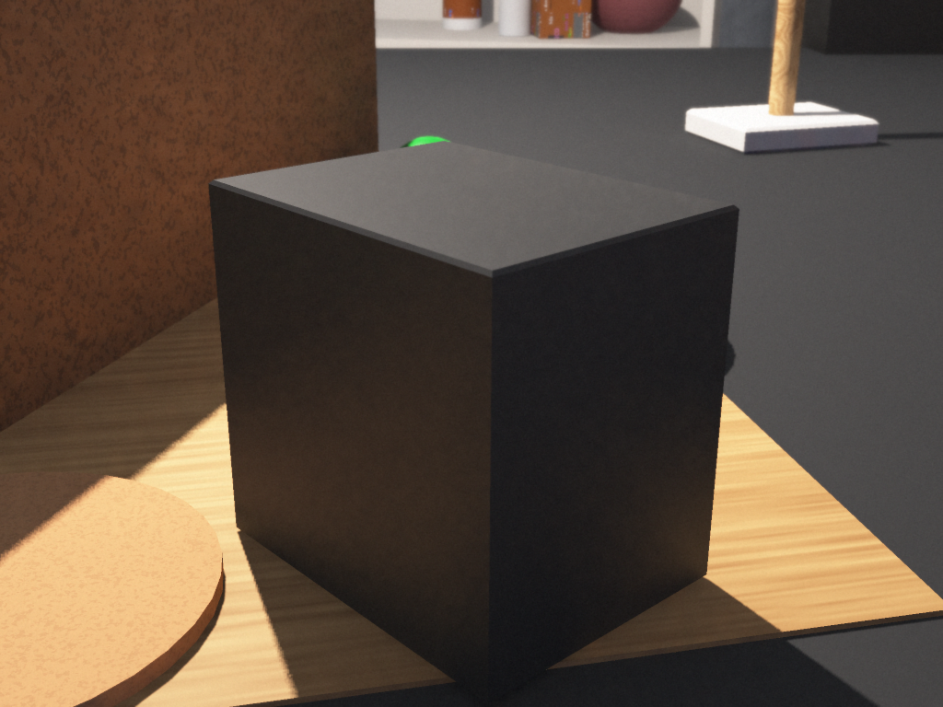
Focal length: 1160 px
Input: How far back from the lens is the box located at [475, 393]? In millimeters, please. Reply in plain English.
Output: In camera coordinates, the box located at [475, 393] has a depth of 187 millimeters.
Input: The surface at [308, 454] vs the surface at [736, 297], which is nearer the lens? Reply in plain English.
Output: Comparing the surface at [308, 454] and the surface at [736, 297], the smaller distance from the camera belongs to the surface at [308, 454].
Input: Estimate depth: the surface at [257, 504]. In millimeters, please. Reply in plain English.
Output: The camera is separated from the surface at [257, 504] by 253 millimeters.
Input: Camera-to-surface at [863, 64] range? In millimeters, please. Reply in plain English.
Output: Seen from the camera, the surface at [863, 64] lies at a depth of 1024 millimeters.
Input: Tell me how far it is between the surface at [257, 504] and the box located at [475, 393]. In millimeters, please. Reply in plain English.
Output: The estimated distance from the box located at [475, 393] to the surface at [257, 504] is 86 millimeters.
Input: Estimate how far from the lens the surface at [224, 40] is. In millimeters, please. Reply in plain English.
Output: The distance between the lens and the surface at [224, 40] is 402 millimeters.
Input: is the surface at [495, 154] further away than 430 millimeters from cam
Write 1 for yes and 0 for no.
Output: 0
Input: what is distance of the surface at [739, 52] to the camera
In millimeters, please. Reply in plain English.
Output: From the lens, the surface at [739, 52] is about 1101 millimeters away.
